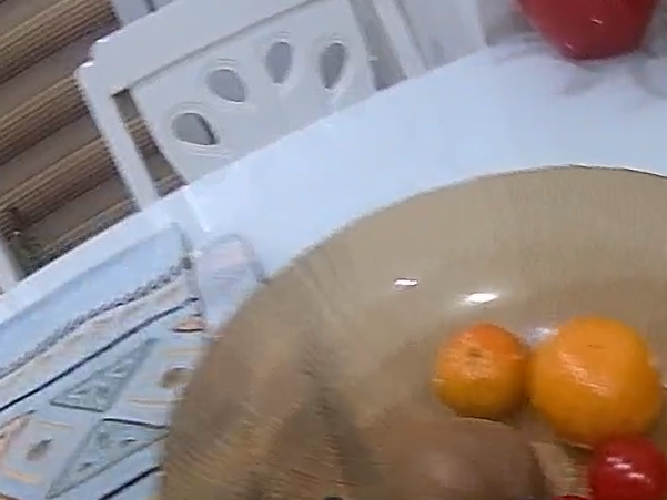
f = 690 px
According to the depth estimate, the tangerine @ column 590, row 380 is twenty-six centimetres from the camera.
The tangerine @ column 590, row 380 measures five centimetres across.
